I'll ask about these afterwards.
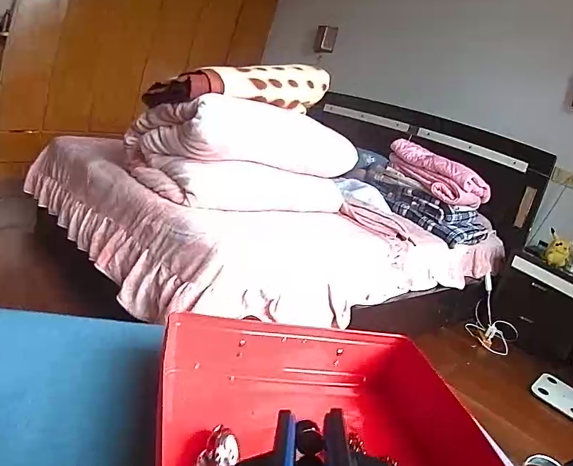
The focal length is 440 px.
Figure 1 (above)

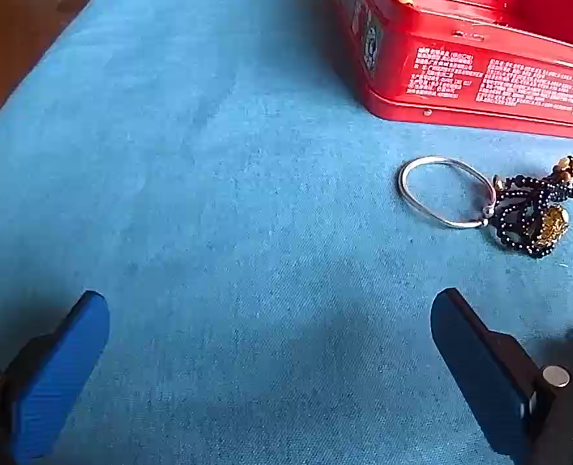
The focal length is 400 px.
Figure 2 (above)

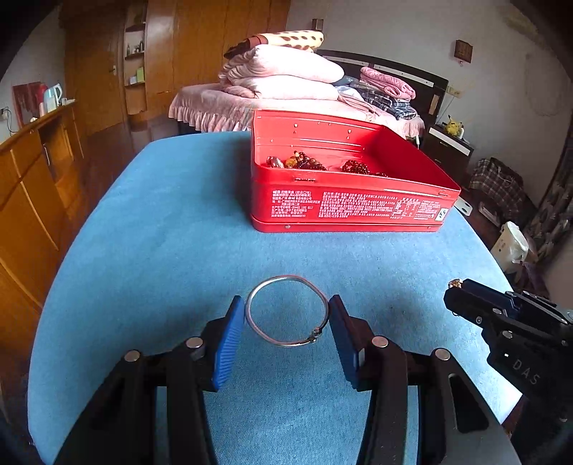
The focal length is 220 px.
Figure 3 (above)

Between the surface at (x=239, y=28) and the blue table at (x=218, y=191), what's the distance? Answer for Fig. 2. Just about 0.5 feet.
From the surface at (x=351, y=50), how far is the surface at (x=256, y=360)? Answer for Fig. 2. 0.7 feet or so.
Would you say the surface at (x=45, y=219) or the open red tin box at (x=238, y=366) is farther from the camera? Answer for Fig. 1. I think the surface at (x=45, y=219).
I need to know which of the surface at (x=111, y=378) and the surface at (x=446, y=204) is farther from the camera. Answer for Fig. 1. The surface at (x=446, y=204) sits farther back.
